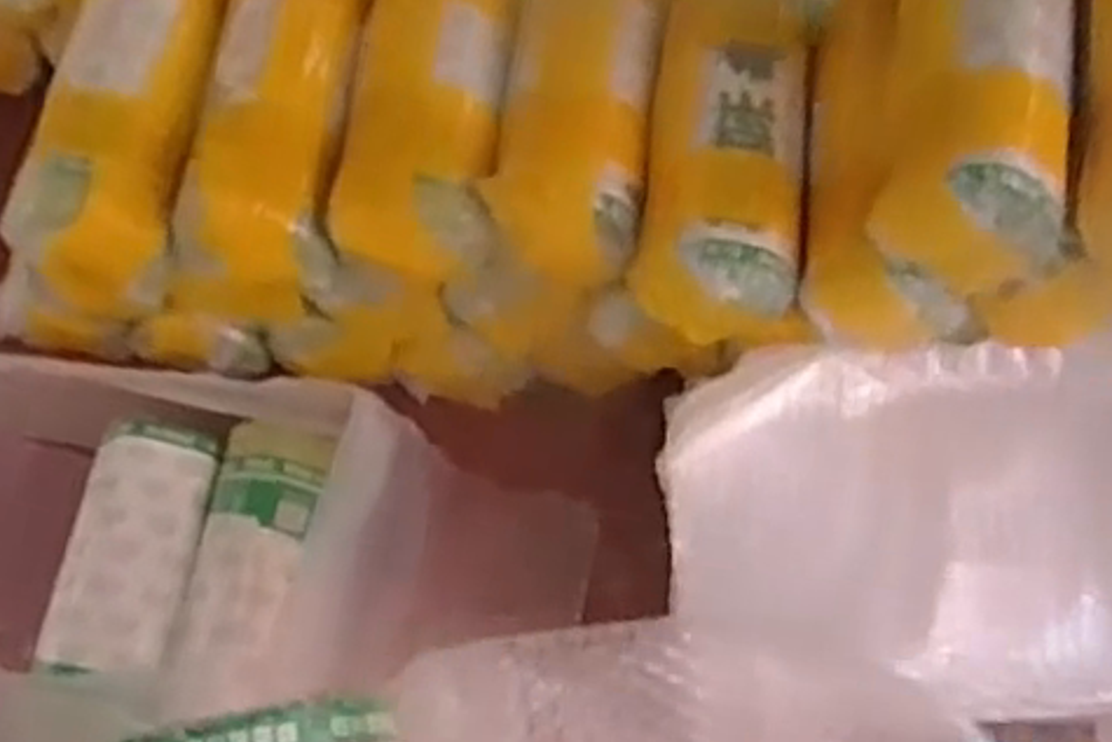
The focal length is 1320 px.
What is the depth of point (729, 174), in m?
0.768
